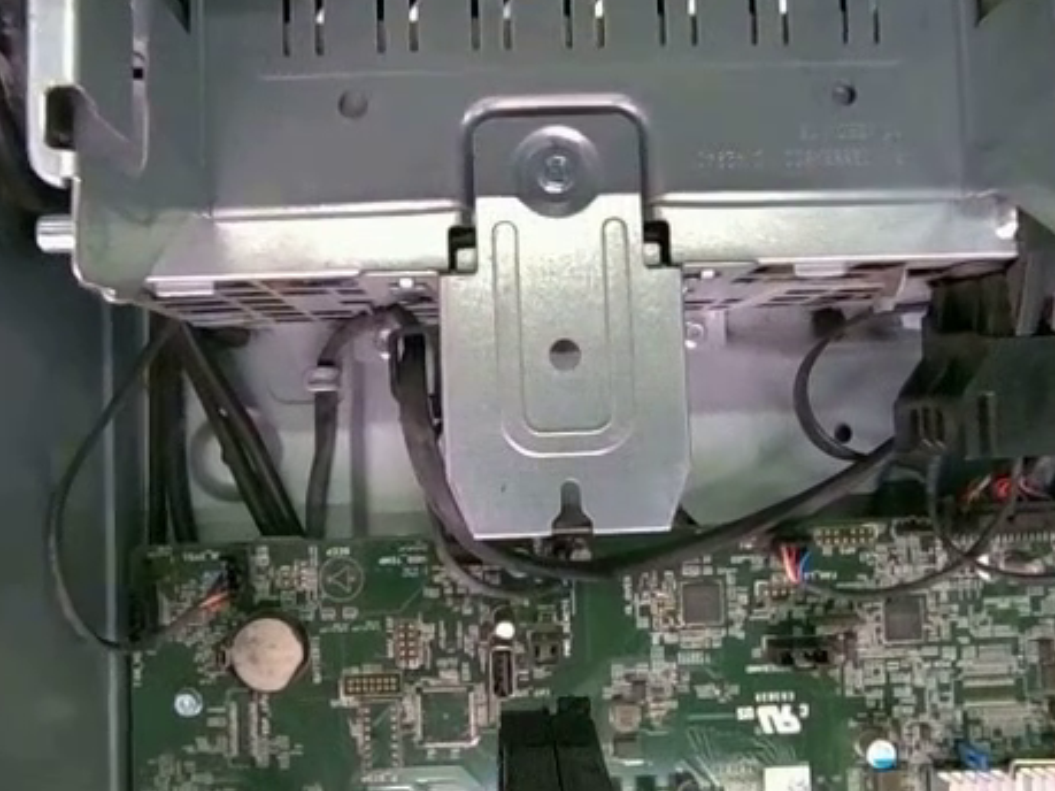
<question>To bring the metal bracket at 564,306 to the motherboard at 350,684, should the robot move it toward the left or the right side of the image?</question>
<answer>Left</answer>
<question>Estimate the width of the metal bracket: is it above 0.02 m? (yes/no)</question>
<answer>Yes</answer>
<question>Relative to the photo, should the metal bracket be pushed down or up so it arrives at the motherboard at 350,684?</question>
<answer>Down</answer>
